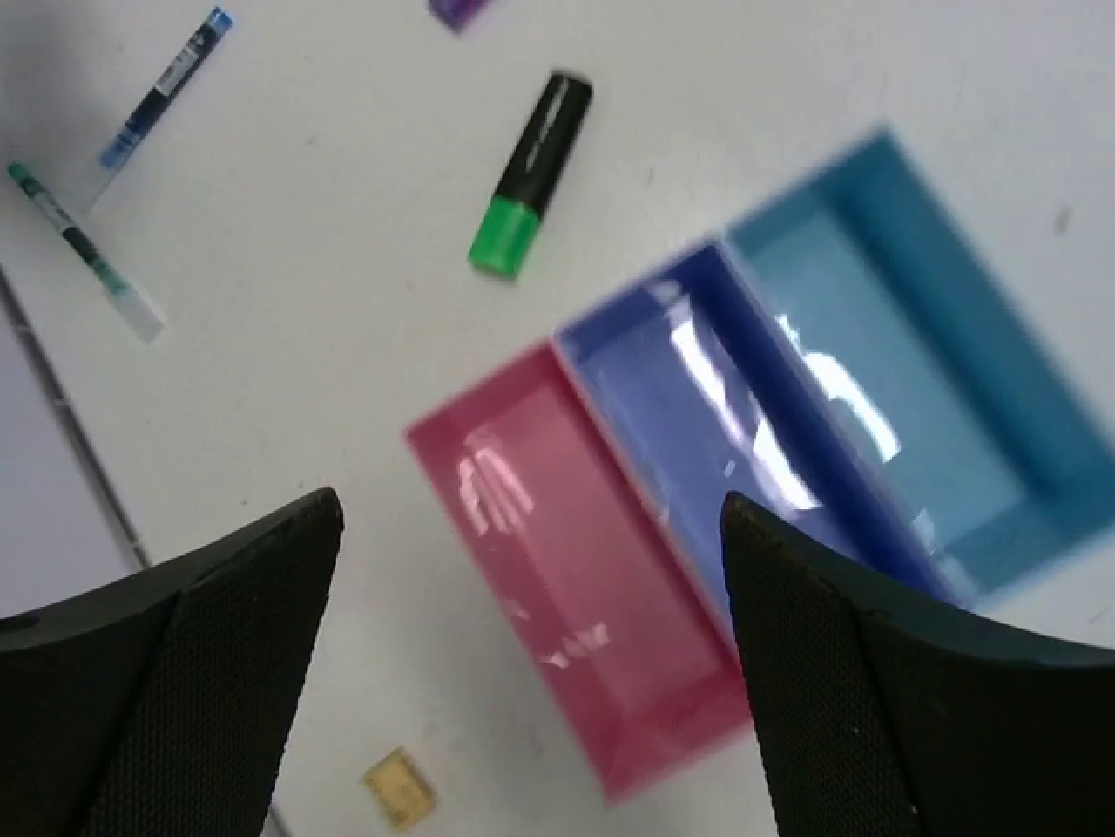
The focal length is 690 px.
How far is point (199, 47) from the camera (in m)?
0.385
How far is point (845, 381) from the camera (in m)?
0.315
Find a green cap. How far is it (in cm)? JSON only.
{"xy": [509, 225], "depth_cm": 33.4}
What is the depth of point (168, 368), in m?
0.384
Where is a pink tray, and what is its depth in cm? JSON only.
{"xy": [636, 661], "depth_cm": 32.5}
